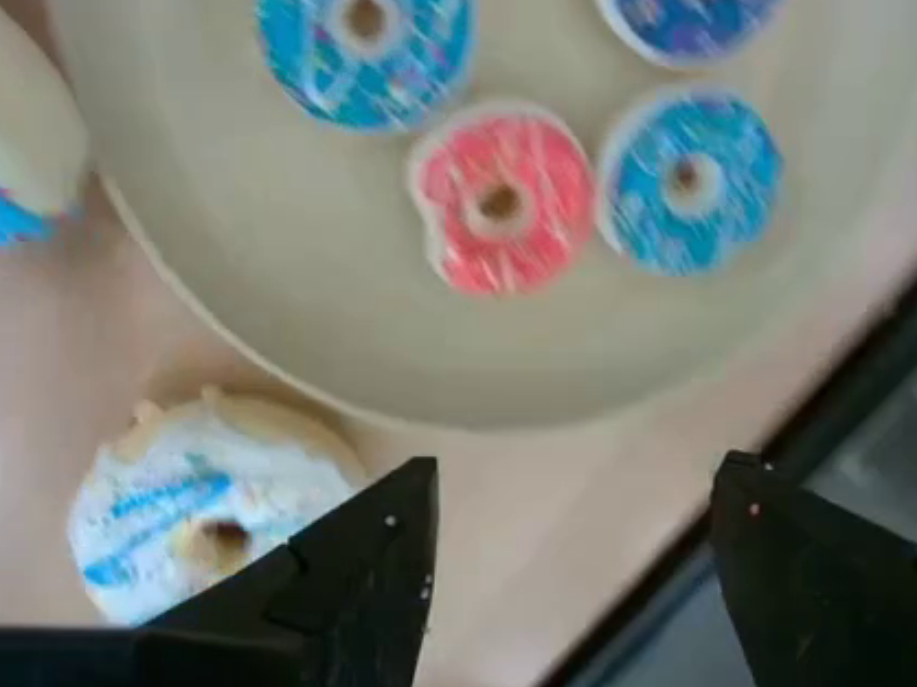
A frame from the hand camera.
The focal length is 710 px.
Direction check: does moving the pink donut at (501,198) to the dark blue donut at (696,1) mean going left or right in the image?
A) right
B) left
A
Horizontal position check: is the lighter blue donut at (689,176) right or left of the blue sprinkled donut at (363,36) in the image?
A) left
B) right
B
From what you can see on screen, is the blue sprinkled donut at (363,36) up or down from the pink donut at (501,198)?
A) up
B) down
A
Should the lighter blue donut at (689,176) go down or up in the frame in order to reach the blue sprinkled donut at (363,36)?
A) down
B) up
B
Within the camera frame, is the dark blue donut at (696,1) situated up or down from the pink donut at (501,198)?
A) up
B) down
A
